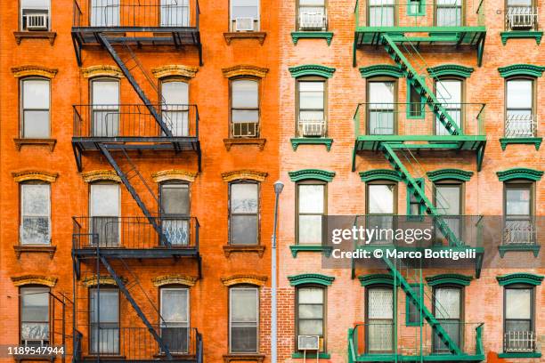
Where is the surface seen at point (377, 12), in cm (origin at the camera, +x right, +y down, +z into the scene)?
(333, -537, 2056)

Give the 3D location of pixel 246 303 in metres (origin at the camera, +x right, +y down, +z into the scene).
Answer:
(-0.81, 3.80, 20.05)

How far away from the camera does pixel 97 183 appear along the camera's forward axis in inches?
797

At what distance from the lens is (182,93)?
20.4 metres

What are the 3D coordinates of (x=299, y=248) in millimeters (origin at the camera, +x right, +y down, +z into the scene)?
(834, 2065, 19859)

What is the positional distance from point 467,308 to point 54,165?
13493 millimetres

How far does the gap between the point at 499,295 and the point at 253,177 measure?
8392 millimetres

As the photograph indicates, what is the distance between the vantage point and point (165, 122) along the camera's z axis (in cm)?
2022

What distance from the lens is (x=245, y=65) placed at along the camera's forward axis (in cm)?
2023

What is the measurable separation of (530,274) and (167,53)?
13126mm

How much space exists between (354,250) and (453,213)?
3.39m

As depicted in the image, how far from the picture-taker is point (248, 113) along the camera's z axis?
20406 millimetres

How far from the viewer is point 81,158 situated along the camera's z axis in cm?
2008

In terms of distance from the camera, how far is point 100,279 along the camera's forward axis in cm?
1978

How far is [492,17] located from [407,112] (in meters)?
4.05

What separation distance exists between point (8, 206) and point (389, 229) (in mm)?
11814

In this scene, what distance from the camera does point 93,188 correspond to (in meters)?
20.3

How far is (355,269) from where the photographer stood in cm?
1983
